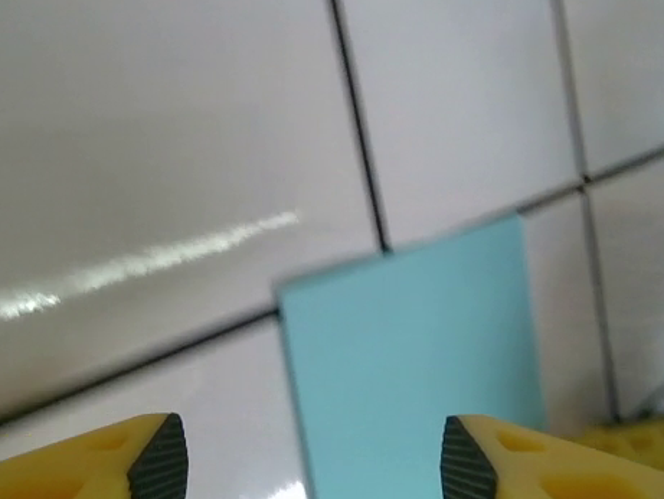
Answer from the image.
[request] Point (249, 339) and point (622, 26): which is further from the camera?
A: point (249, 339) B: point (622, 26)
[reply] B
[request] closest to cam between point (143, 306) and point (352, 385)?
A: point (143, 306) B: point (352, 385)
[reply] A
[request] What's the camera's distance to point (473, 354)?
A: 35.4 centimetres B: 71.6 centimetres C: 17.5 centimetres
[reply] C
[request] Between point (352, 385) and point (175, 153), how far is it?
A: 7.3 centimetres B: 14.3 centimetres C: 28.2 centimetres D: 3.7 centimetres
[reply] A
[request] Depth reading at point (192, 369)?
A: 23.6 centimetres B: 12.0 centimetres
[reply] B
